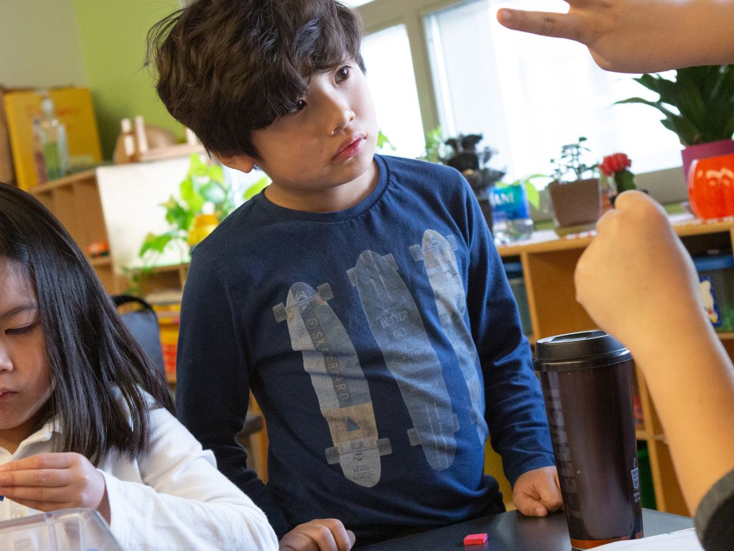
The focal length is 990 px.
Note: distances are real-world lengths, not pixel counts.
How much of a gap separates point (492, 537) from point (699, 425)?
439 mm

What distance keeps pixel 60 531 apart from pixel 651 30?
0.62 meters

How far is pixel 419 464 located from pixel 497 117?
7.86ft

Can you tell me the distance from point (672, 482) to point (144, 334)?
4.52 feet

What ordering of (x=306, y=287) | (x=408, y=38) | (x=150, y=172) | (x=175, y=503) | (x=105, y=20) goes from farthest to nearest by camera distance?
1. (x=105, y=20)
2. (x=150, y=172)
3. (x=408, y=38)
4. (x=306, y=287)
5. (x=175, y=503)

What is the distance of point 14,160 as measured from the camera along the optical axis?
502 cm

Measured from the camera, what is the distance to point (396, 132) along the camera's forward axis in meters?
3.94

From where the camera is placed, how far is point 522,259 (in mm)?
2558

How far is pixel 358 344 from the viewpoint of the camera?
1293mm

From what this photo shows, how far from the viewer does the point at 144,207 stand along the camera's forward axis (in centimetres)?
435

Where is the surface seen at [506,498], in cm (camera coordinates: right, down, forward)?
(41, 65, 285)

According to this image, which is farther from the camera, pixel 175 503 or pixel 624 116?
pixel 624 116

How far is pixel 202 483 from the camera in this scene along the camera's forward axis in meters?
1.16

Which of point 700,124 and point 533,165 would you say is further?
point 533,165

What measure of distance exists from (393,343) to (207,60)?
45 centimetres

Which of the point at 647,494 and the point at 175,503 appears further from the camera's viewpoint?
the point at 647,494

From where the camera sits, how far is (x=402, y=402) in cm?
128

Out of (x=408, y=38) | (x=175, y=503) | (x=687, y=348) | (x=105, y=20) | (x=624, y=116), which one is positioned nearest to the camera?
(x=687, y=348)

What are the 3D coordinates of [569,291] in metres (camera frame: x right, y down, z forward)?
(0.54, 0.04, 2.63)

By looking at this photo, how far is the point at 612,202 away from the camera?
2.49 m

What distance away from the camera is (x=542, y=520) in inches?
40.8

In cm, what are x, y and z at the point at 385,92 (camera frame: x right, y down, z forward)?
(8, -73, 395)

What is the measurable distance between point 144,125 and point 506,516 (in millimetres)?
3655
